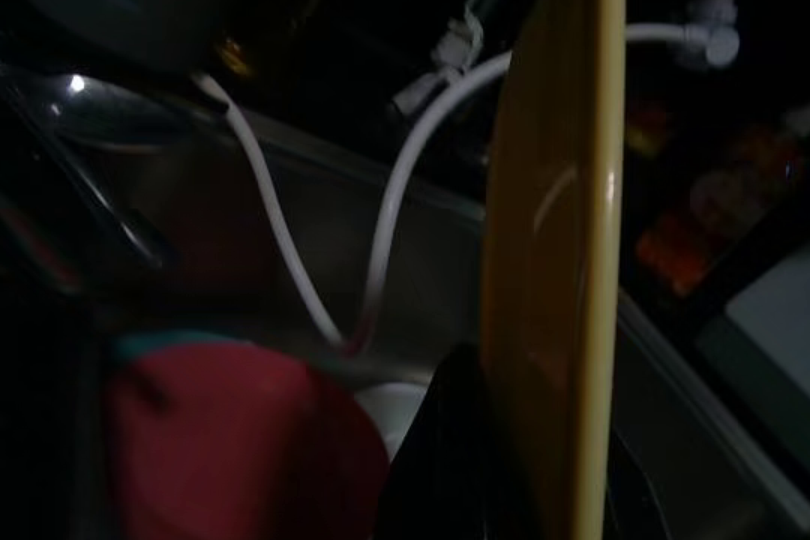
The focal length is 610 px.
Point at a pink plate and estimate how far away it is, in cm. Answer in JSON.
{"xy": [240, 459], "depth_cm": 42.8}
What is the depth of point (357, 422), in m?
0.49
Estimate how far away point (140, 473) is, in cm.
37.8
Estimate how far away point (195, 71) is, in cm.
40.7
